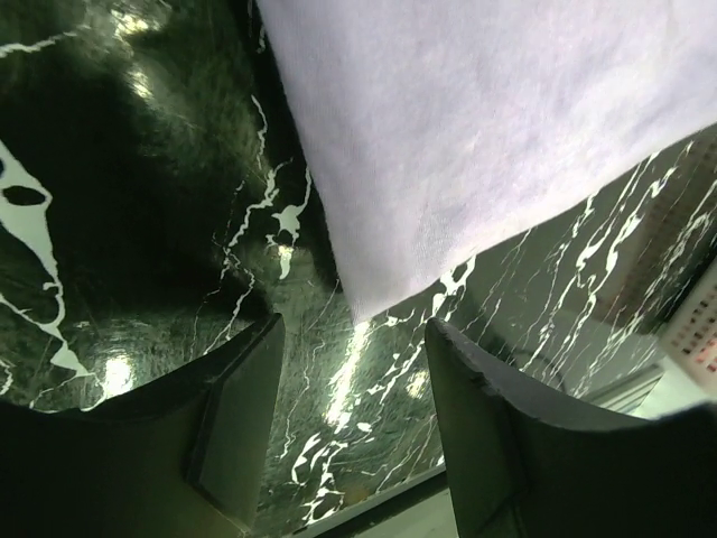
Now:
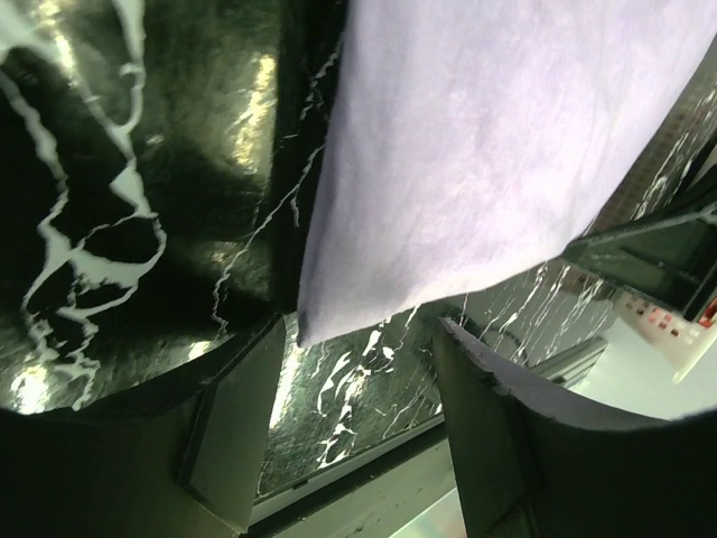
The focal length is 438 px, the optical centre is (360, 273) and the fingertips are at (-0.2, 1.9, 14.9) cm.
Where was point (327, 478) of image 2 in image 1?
[323, 526]
